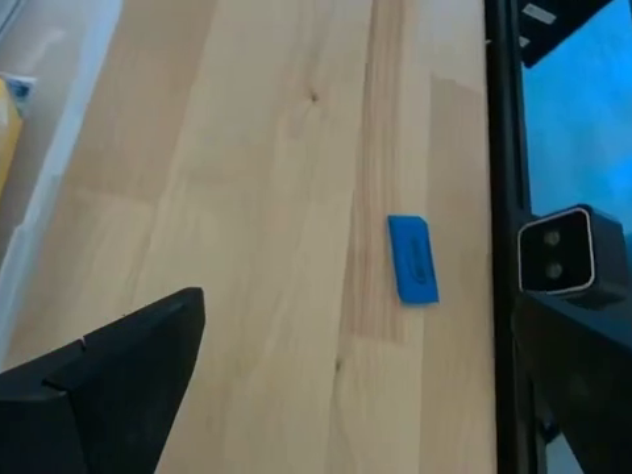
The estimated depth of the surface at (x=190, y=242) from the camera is 193 millimeters.
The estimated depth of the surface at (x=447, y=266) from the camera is 239 millimeters.
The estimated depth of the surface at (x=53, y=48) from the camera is 194 millimeters.
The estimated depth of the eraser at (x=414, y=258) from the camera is 229 millimeters.
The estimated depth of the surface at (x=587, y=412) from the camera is 80 millimeters.
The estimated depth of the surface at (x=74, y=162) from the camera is 186 millimeters.
